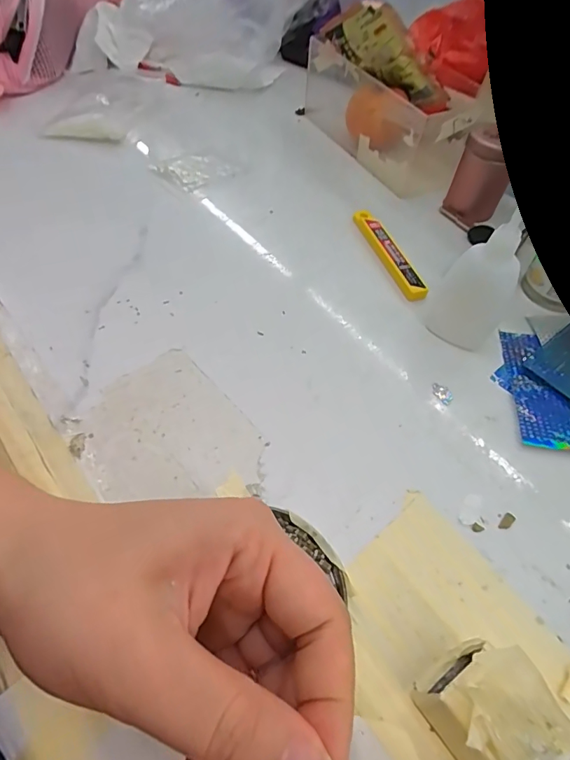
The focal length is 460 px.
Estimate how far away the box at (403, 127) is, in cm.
43.3
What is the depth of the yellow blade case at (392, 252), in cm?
35.9
